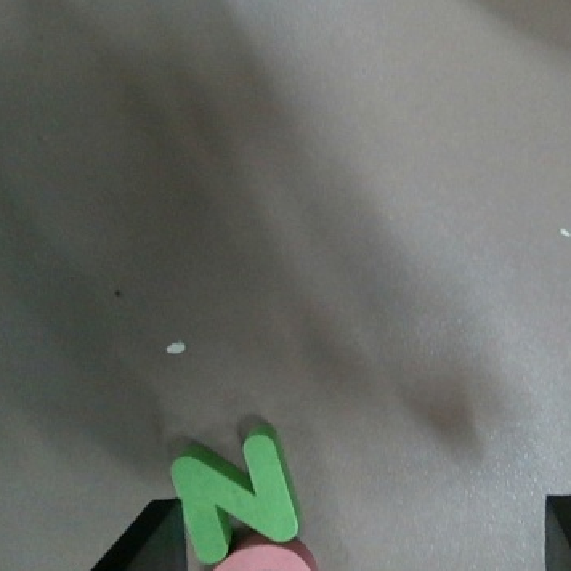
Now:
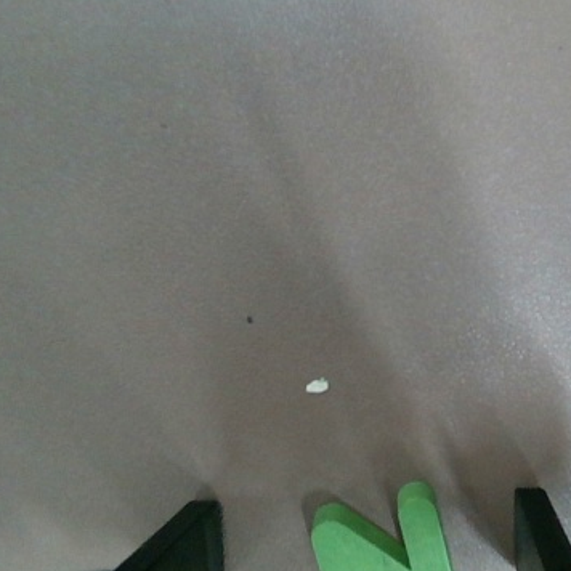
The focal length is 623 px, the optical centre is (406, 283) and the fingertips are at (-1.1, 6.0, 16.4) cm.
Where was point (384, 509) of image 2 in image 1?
[233, 446]
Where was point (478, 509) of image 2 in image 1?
[314, 444]
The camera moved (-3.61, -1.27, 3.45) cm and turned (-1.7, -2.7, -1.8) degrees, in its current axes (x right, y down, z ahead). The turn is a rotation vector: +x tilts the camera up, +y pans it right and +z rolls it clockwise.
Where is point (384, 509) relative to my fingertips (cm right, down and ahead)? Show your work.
Match in image 1: (233, 446)
Lens distortion: small
With the camera's turn undone = (233, 446) rotated by (1.7, 2.7, 1.8) degrees = (261, 420)
Parallax in x = 261 - 384 = -123 px
Pixels from centre = 261 - 406 = -145 px
Depth = (focal length × move right - pixels from centre × move ahead) / parallax = (623 × (-3.61) - (-145) × 3.45) / (-123) = (-2249.03 - (-500.25)) / (-123) = -1748.78 / (-123) = 14.2 cm
Right of the camera = (x - centre x) × depth / focal length = (384 - 406) × 14.2 / 623 = -0.5 cm
Down from the camera = (y - centre y) × depth / focal length = (509 - 283) × 14.2 / 623 = 5.2 cm
Offset = (right, down, depth) - fingertips = (-0.5, 5.2, 14.2) - (-1.1, 6.0, 16.4) = (0.6, -0.8, -2.2) cm
If I closed now, would that point be between the fingertips? maybe
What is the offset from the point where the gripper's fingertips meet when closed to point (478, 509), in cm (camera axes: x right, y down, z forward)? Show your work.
Match in image 1: (314, 444)
Lens distortion: small
With the camera's turn undone = (314, 444) rotated by (1.7, 2.7, 1.8) degrees = (340, 421)
Parallax in x = 340 - 478 = -138 px
Pixels from centre = 340 - 406 = -66 px
Depth = (focal length × move right - pixels from centre × move ahead) / parallax = (623 × (-3.61) - (-66) × 3.45) / (-138) = (-2249.03 - (-227.7)) / (-138) = -2021.33 / (-138) = 14.6 cm
Right of the camera = (x - centre x) × depth / focal length = (478 - 406) × 14.6 / 623 = 1.7 cm
Down from the camera = (y - centre y) × depth / focal length = (509 - 283) × 14.6 / 623 = 5.3 cm
Offset = (right, down, depth) - fingertips = (1.7, 5.3, 14.6) - (-1.1, 6.0, 16.4) = (2.8, -0.7, -1.8) cm
If I closed now, would that point be between the fingertips? maybe
